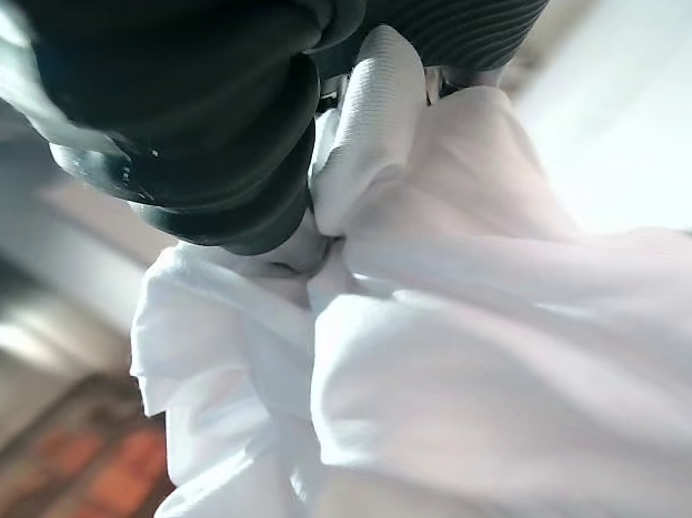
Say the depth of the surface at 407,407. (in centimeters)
Approx. 8.2 cm
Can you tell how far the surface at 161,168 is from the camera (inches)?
Approx. 2.0 in
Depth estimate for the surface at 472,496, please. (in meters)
Approx. 0.077 m
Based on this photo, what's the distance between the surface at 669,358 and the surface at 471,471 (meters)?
Approx. 0.048 m
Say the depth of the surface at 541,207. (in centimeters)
Approx. 9.8 cm
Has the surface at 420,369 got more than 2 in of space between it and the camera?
Yes
